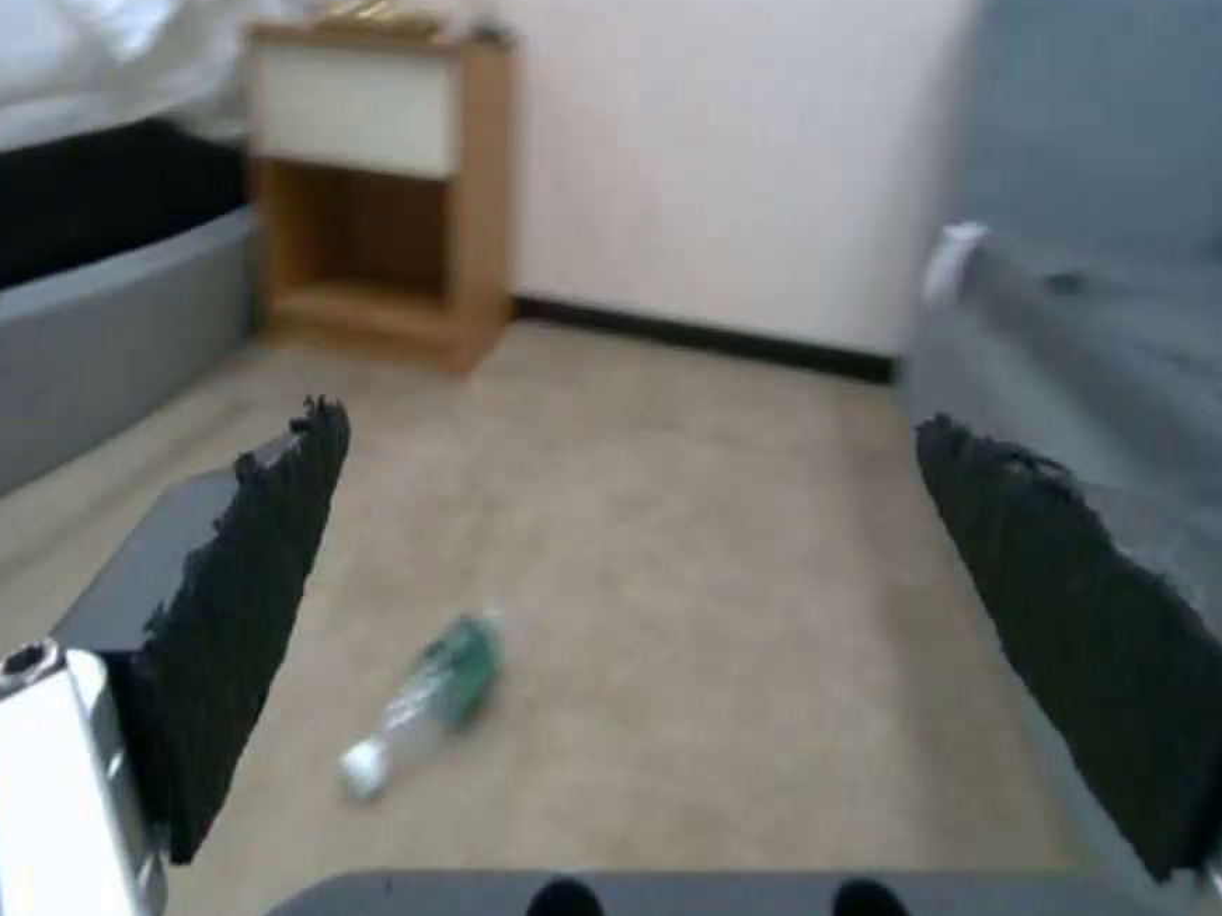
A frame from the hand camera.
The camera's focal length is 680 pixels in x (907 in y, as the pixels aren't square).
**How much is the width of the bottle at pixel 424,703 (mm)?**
About 62 mm.

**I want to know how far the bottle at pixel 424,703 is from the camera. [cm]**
Close to 59.4 cm.

